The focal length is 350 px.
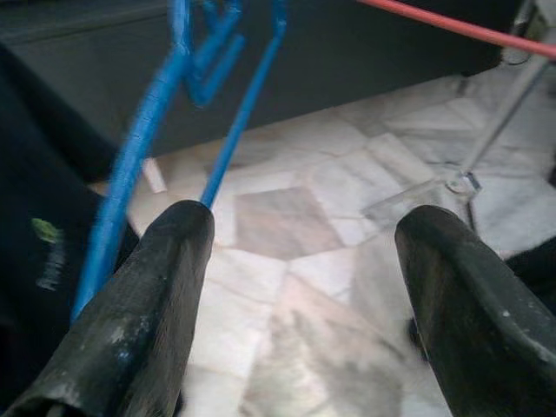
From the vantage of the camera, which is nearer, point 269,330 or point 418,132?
point 269,330

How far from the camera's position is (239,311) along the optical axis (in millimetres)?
695

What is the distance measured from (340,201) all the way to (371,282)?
22.0 cm

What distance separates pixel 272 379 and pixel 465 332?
61.3 centimetres

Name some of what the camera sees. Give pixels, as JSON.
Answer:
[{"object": "blue hanger", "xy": [143, 148]}]

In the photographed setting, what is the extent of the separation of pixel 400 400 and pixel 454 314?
2.017 feet

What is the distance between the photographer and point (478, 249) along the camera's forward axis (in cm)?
7.2

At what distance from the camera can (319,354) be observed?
2.086ft

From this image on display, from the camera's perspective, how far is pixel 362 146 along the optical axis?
38.12 inches

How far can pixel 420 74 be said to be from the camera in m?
0.83

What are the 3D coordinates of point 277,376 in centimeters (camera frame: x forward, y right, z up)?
(61.5, -0.4, -29.4)

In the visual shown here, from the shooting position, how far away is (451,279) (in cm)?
7.1

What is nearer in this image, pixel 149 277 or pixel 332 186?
pixel 149 277

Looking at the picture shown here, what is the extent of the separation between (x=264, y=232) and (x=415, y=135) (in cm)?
52.1

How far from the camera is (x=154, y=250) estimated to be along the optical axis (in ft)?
0.23

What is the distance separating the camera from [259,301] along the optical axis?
2.317ft

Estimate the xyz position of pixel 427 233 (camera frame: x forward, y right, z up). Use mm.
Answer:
(85, 36, -6)
